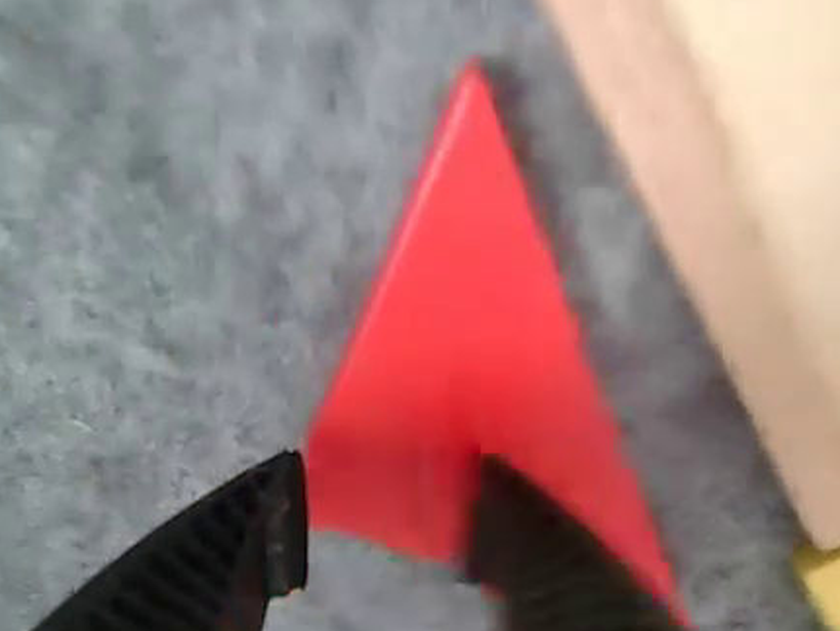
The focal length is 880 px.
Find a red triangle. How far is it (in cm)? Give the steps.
Position in the image: (465, 364)
Edge pixels: (310, 430), (579, 329)
Size in the image = sqrt((579 - 310)^2 + (430 - 329)^2) = 287 px
Actual size ≈ 4.1 cm
Distance from the camera = focal length * actual size / size in the image = 880 * 4.1 / 287 = 12.6 cm
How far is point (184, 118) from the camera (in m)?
0.11
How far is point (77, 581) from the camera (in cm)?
14.8
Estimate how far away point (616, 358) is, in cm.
12.7
